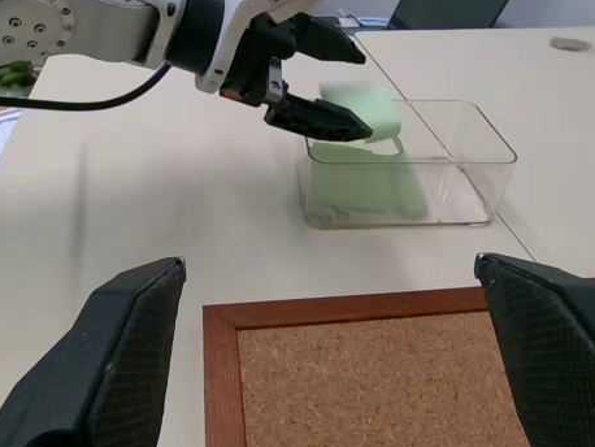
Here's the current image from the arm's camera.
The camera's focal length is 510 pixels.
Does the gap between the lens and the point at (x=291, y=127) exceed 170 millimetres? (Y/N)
Y

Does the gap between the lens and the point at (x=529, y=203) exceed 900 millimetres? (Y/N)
N

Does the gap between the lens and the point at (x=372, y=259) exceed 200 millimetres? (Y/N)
Y

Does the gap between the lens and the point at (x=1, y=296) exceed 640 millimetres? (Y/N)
N

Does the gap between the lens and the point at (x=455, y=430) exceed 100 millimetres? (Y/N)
Y

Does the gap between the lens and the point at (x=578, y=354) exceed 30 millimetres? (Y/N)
Y

